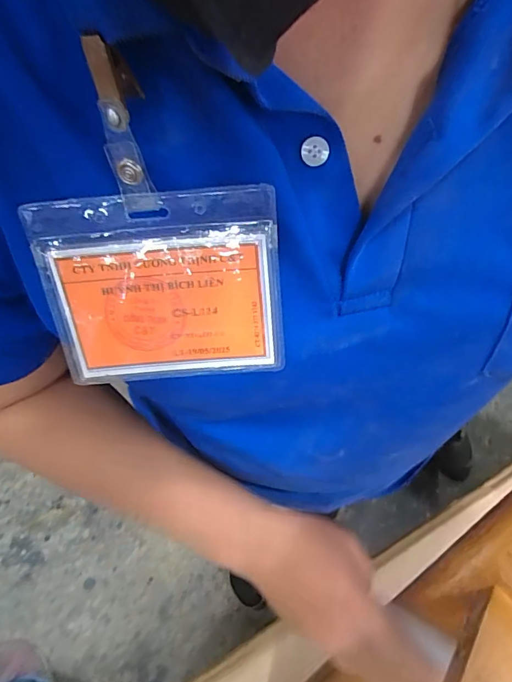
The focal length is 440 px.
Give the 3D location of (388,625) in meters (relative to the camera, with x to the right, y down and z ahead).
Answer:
(0.087, 0.187, 0.289)

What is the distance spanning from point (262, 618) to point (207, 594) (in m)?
0.16

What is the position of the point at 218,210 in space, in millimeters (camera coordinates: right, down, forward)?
(-15, -52, 175)

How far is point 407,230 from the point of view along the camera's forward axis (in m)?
0.19

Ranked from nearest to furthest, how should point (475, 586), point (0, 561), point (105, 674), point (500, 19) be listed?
point (500, 19)
point (475, 586)
point (105, 674)
point (0, 561)

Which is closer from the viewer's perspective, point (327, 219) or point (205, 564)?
point (327, 219)

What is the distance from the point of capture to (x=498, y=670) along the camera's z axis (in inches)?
8.40

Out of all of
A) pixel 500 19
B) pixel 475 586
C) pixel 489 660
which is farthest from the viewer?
pixel 475 586

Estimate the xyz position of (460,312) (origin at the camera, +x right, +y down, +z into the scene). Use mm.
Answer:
(97, -13, 208)

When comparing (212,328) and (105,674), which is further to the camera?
(105,674)

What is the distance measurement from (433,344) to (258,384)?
91mm

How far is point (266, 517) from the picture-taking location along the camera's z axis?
1.027 feet

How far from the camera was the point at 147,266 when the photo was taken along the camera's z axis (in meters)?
0.19

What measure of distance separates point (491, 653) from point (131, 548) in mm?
1163

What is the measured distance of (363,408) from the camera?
0.27 metres

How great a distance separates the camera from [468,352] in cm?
22.5

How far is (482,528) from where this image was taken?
0.26 metres

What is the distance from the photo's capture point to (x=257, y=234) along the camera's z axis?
0.589 feet

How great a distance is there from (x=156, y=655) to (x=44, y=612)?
1.032ft

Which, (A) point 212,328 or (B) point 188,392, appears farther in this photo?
(B) point 188,392

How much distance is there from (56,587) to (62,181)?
1308 millimetres

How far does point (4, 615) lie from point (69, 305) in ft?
4.30

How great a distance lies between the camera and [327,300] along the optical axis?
8.09 inches
